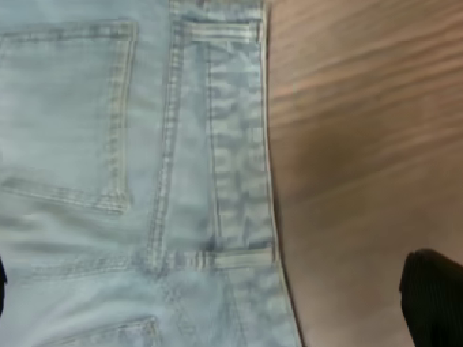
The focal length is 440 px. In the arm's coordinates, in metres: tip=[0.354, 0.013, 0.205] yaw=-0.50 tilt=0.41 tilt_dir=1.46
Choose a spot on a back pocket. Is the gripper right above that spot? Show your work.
Back pocket: pixel (52, 98)
Spot straight below the gripper: (253, 144)
Offset right in the picture ~ -0.152 m
Offset up in the picture ~ 0.030 m
Picture right, in the arm's axes = (cos(yaw), sin(yaw)) = (cos(-0.50), sin(-0.50)) = (0.878, -0.479)
Picture up, in the arm's axes = (-sin(yaw), cos(yaw)) = (0.479, 0.878)
Move = offset right * picture right + offset up * picture up = -0.152 * (0.878, -0.479) + 0.030 * (0.479, 0.878) = (-0.119, 0.099) m
Goal = tip + move = (0.354, 0.013) + (-0.119, 0.099) = (0.235, 0.112) m
Distance to move = sqrt((-0.119)**2 + 0.099**2) = 0.155 m
Lined up (within 0.02 m)? 0.155 >= 0.02, so no
